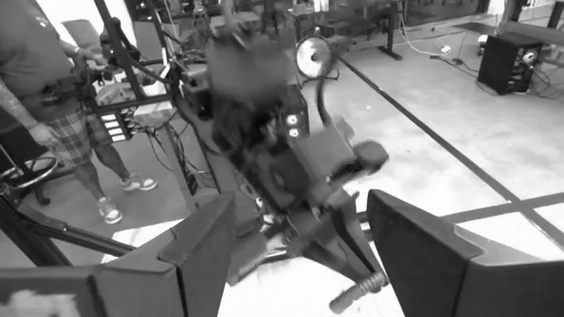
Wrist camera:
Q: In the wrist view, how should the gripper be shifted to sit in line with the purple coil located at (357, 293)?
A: 4.5 cm right, 10.9 cm down
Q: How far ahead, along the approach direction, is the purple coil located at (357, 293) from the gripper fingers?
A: 6.1 cm
